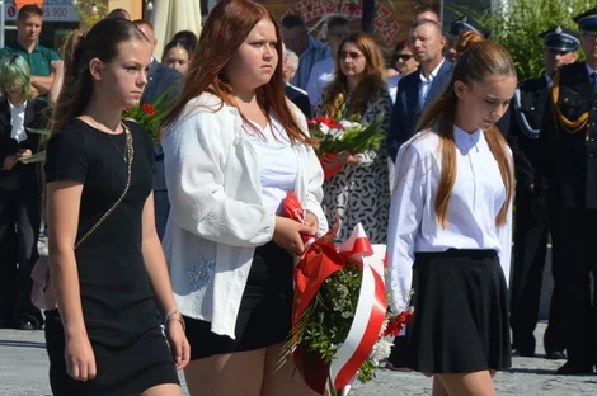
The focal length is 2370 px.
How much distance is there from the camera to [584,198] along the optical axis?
1447 cm

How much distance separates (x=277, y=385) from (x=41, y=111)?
895 centimetres

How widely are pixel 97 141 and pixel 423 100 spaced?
24.8 feet

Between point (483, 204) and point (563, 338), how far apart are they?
8.14 metres

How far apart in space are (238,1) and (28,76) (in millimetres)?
9130

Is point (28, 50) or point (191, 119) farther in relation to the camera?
point (28, 50)

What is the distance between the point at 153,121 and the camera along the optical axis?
35.4ft

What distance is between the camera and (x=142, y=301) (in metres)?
6.69

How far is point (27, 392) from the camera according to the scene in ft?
42.0

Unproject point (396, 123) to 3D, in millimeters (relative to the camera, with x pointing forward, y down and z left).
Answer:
(14183, -443, -588)

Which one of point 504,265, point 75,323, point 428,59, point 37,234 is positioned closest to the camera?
point 75,323

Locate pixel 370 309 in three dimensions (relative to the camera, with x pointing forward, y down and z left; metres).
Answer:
(6.98, 0.33, -0.21)

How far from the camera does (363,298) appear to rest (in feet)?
22.8

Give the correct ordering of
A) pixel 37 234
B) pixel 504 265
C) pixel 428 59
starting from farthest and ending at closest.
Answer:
pixel 37 234 → pixel 428 59 → pixel 504 265

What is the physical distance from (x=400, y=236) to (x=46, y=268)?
51.5 inches

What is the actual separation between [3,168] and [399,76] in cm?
289

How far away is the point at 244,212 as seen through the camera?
678 cm

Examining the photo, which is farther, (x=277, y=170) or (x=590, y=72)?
(x=590, y=72)

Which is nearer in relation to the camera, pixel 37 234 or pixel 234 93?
pixel 234 93

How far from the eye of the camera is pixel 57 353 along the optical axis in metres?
6.54

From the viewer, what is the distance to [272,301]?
6.94m

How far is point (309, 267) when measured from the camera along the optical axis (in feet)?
22.9

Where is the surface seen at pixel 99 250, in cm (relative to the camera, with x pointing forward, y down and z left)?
(663, 15, 56)
